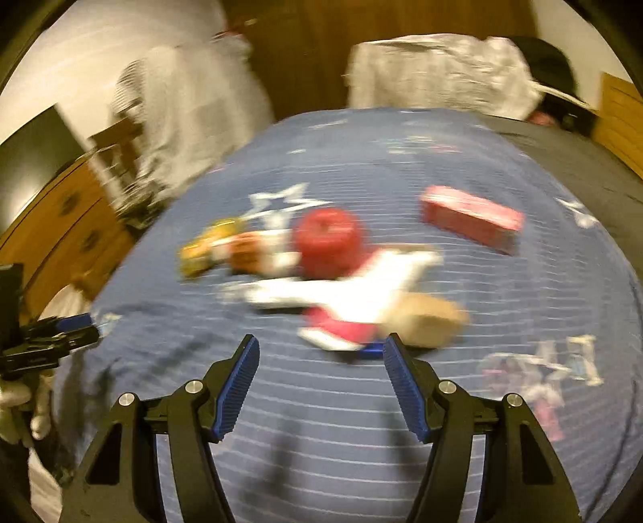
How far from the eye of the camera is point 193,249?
27.6 centimetres

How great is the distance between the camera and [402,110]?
33.07 inches

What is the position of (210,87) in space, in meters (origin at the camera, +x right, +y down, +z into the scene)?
(-0.717, -1.209, 1.125)

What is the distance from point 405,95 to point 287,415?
1.469 m

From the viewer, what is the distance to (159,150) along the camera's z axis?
0.964m

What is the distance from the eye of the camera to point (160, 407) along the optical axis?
0.064m

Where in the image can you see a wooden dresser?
(72, 217)

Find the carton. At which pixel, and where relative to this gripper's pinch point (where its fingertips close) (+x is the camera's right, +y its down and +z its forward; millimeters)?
(342, 332), offset (13, 4, 45)

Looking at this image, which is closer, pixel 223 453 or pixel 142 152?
pixel 223 453

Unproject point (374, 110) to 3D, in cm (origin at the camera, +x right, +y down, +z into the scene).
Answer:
(22.8, -72.0, 88.8)

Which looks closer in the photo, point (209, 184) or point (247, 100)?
point (209, 184)

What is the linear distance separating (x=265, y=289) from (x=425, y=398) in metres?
0.175

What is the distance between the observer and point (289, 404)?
0.526ft

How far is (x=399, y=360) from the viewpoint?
91 mm

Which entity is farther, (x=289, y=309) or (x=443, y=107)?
(x=443, y=107)

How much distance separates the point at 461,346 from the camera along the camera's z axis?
0.166m

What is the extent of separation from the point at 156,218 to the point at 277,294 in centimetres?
109.3

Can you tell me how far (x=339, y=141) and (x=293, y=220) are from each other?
379mm

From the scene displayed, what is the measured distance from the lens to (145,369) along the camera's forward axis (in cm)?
19.0
